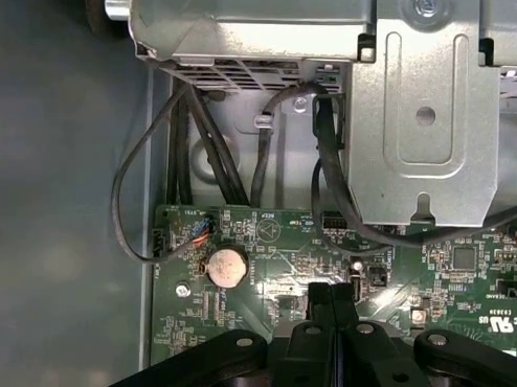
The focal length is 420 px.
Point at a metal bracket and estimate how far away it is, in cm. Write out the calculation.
Location: (422, 105)
Opposite edges: (350, 94), (497, 98)
Apparent span = sqrt((497 - 350)^2 + (98 - 94)^2) = 147 px
Physical span ≈ 4.8 cm
Distance from the camera = focal length * physical span / apparent span = 420 * 4.8 / 147 = 13.7 cm
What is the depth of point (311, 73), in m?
0.164
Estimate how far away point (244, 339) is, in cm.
10.8
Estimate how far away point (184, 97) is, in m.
0.223
